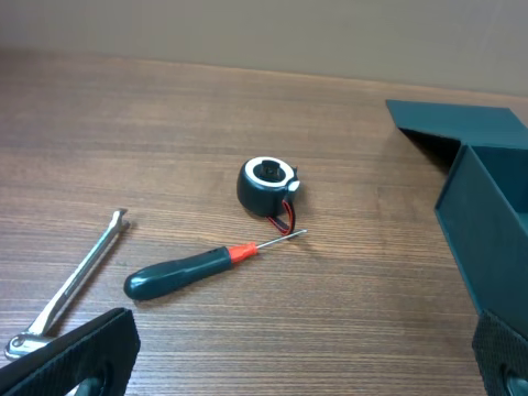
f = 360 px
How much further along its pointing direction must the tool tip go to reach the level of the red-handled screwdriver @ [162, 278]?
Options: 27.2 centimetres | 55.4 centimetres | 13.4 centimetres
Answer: 13.4 centimetres
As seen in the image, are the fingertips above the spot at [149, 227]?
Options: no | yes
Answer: no
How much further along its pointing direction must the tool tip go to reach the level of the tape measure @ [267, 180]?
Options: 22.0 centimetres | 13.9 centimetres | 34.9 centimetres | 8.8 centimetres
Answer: 22.0 centimetres
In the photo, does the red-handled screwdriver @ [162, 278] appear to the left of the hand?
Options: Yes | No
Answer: Yes
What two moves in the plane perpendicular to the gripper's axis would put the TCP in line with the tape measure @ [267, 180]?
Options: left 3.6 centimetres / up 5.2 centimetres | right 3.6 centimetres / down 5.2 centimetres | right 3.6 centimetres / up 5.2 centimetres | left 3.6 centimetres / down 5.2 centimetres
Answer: left 3.6 centimetres / down 5.2 centimetres
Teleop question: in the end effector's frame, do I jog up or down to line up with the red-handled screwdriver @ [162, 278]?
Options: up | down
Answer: down
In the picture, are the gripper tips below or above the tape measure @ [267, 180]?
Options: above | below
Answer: below
